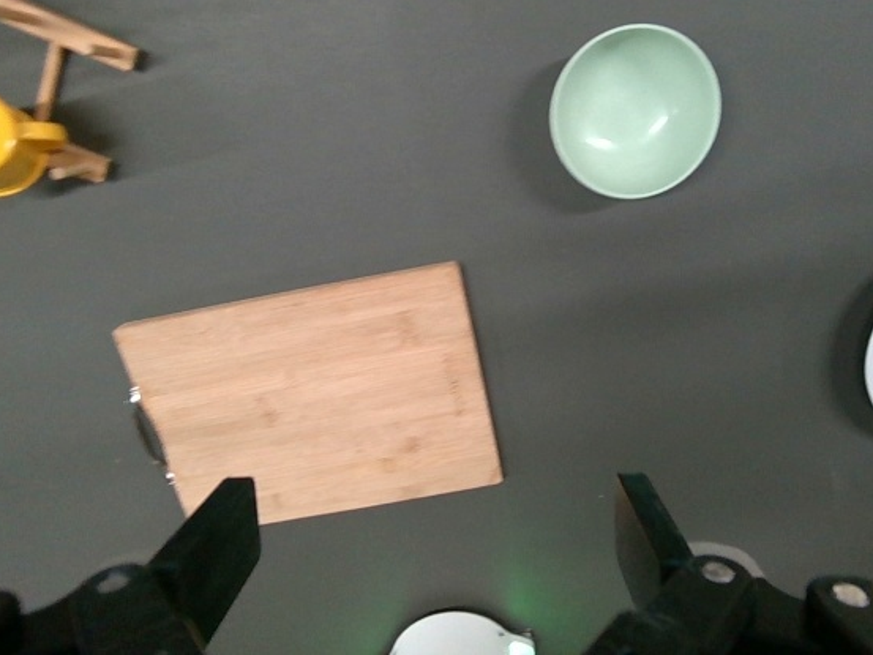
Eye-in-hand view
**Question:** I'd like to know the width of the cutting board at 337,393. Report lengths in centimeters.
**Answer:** About 32.7 centimeters across.

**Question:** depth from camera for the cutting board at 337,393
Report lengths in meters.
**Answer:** 0.595 meters or so.

